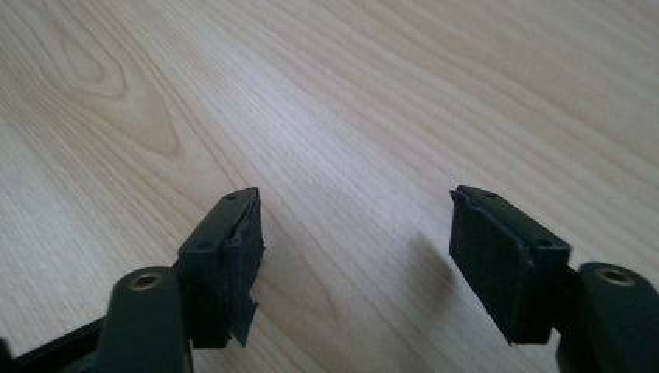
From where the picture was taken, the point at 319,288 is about 11 cm away.
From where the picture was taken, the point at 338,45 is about 16 cm away.
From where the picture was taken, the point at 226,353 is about 10 cm away.
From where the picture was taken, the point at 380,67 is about 16 cm away.
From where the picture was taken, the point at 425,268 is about 12 cm away.
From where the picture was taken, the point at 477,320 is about 11 cm away.
